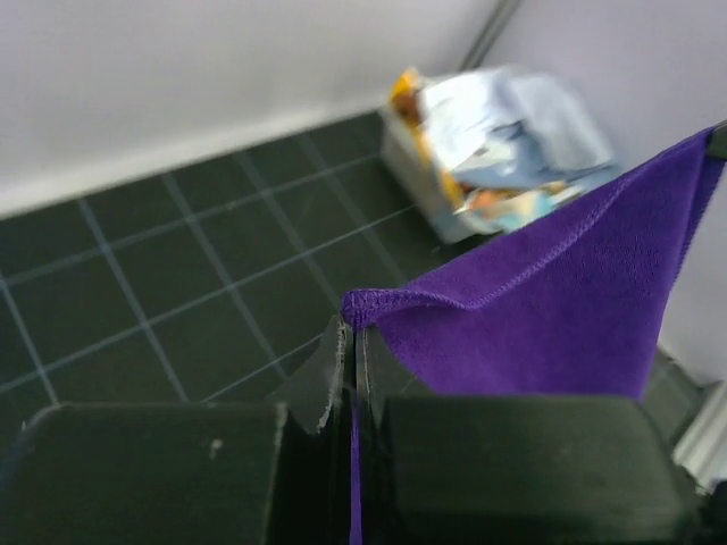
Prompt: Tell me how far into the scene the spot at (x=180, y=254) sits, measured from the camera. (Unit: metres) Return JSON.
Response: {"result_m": 0.547}

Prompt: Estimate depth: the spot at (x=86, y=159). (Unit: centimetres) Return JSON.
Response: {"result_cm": 53.7}

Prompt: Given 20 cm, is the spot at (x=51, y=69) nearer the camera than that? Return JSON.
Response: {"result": false}

